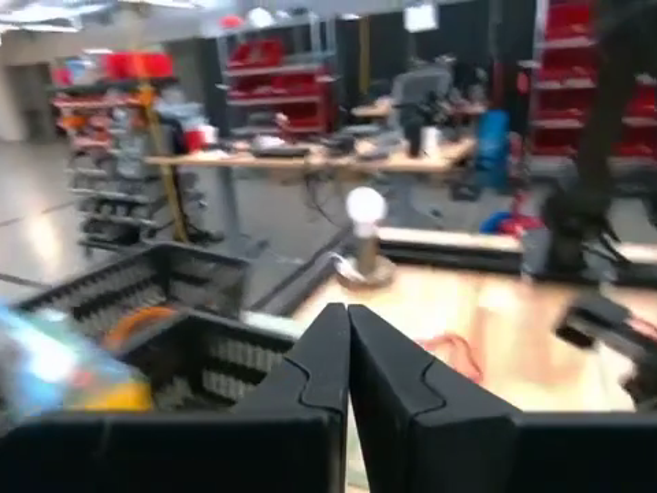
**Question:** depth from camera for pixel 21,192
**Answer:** 4.845 meters

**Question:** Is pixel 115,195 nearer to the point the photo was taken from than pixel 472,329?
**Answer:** nope

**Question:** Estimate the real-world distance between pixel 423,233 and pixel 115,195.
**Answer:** 2.650 meters

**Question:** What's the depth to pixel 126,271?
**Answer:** 0.347 meters

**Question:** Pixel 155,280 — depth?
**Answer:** 0.371 meters

